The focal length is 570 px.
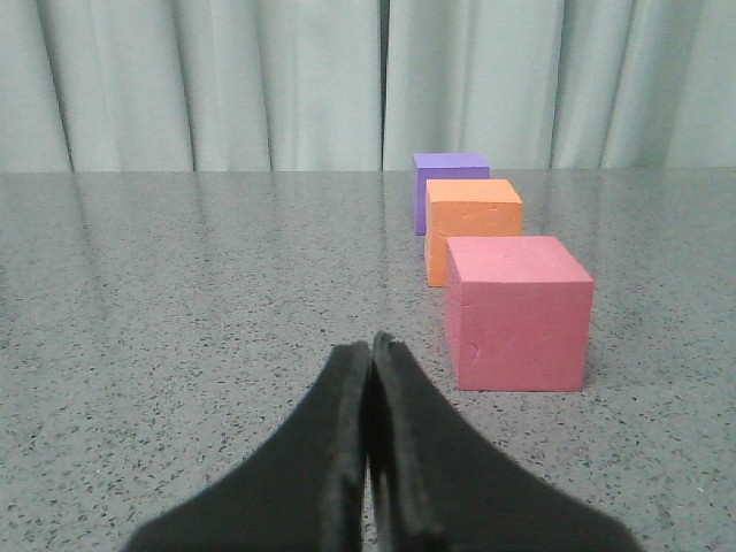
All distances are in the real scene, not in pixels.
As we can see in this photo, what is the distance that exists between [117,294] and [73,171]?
39.1cm

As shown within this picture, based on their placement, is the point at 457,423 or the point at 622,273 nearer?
the point at 457,423

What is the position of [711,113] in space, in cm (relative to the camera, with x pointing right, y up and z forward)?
(40.6, 16.5, 67.8)

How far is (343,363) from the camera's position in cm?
11.0

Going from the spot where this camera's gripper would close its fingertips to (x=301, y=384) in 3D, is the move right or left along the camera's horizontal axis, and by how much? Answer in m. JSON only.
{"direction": "left", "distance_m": 0.033}

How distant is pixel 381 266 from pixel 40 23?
1.651 feet

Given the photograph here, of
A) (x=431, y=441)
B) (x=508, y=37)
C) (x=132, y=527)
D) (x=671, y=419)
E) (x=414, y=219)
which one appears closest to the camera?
(x=431, y=441)

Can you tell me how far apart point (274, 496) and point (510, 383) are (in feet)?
0.750

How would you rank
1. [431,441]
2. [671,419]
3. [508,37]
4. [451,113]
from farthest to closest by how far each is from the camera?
[451,113]
[508,37]
[671,419]
[431,441]

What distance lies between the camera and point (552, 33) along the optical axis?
25.01 inches

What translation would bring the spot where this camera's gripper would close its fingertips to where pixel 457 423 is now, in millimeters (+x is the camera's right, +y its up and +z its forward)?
(14, 8, -32)

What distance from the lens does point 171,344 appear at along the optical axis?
32.5 cm

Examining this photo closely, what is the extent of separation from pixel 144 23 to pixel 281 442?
0.652m

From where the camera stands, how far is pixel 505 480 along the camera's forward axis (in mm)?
66

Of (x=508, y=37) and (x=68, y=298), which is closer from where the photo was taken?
(x=68, y=298)

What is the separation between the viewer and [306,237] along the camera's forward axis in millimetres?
484

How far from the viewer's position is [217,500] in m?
0.063

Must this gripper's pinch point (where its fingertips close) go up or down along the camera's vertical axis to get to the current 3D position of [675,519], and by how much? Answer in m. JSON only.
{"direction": "down", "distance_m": 0.064}

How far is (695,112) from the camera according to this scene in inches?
26.71

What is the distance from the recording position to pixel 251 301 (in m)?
0.372

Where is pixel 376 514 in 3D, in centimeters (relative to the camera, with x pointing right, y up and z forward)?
(0.1, -4.8, 10.5)

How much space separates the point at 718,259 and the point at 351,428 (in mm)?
440

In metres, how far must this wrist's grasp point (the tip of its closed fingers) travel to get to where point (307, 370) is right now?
0.186

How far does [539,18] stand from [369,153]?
9.46 inches

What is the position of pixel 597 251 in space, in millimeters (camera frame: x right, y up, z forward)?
(181, 1, 451)

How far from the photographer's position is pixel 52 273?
42.1 cm
